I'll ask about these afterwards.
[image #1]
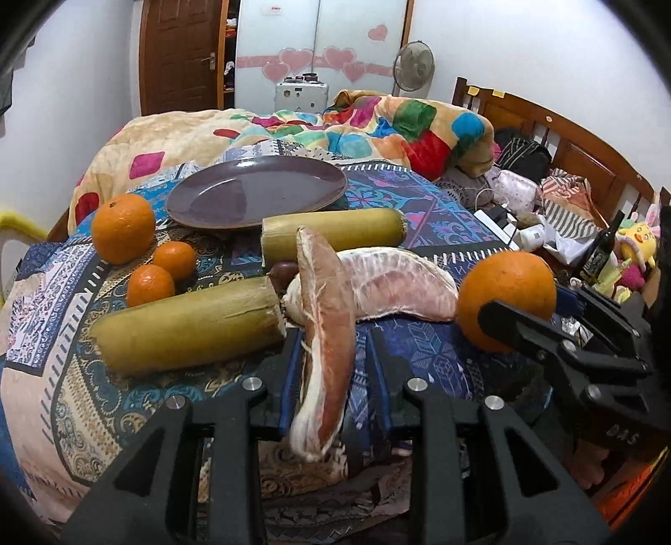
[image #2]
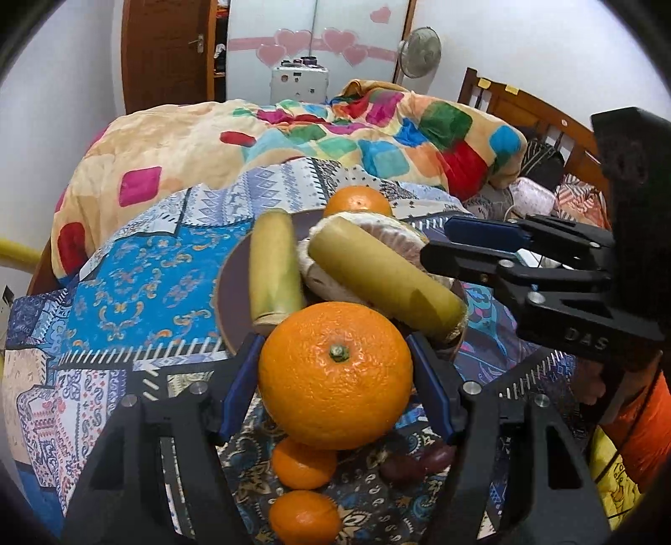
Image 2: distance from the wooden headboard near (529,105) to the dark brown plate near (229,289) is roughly 1573 mm
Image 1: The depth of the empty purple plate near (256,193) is 262 mm.
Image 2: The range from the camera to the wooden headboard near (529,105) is 860 mm.
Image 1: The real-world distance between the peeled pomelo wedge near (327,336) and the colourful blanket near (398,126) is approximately 816 mm.
